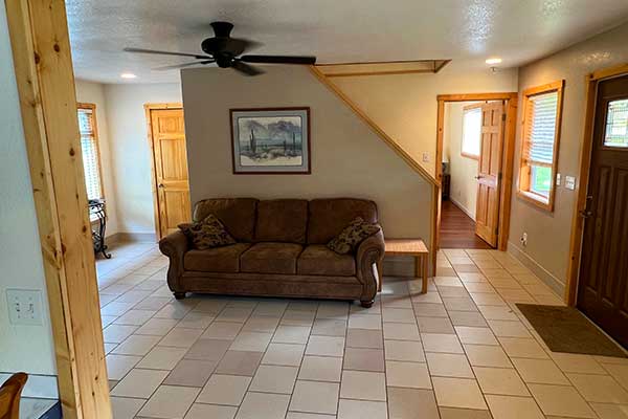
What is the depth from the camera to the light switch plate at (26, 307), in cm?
124.6
